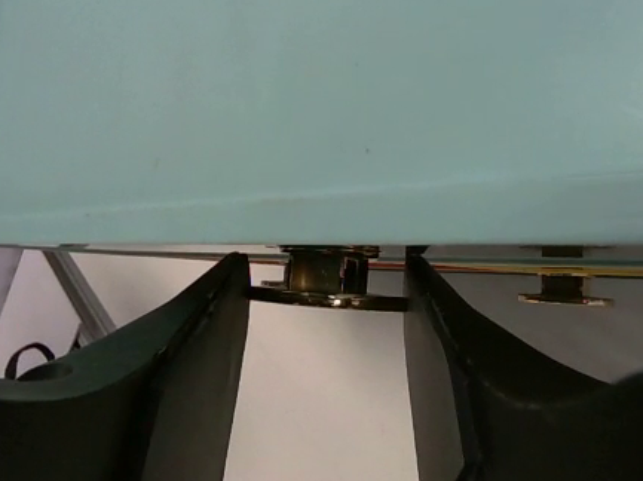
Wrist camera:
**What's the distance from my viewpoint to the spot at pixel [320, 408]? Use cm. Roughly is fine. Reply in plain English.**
Looks like 40cm.

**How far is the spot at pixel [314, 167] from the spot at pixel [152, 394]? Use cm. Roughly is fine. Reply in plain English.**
They're about 4cm apart.

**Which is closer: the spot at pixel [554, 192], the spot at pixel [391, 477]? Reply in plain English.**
That's the spot at pixel [554, 192].

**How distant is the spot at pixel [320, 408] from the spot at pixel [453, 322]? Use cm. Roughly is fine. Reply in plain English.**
Straight line: 32cm.

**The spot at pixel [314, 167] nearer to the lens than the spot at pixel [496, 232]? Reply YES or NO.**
NO

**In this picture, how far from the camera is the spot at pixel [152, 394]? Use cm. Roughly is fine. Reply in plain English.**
About 8cm.

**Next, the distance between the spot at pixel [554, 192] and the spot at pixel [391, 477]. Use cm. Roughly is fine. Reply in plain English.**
Approximately 33cm.

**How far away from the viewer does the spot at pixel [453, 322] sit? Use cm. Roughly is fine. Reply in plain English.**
Around 10cm.

